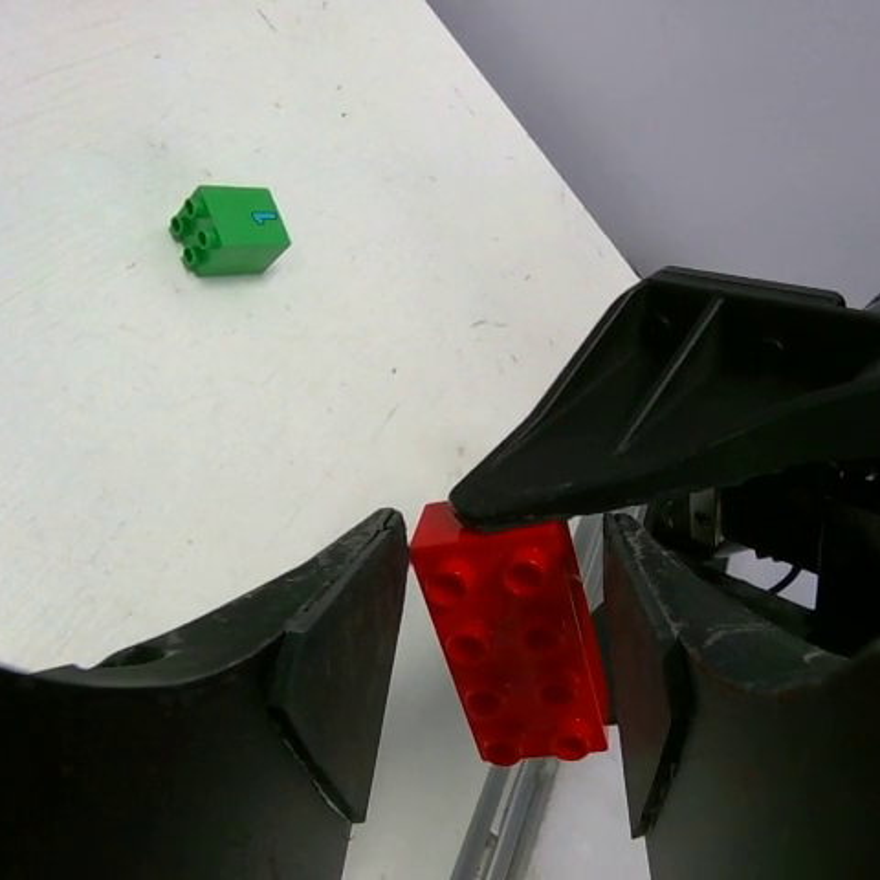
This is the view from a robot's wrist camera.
estimated width of the green cube @ <231, 230>:
5.3 cm
estimated depth of the green cube @ <231, 230>:
34.1 cm
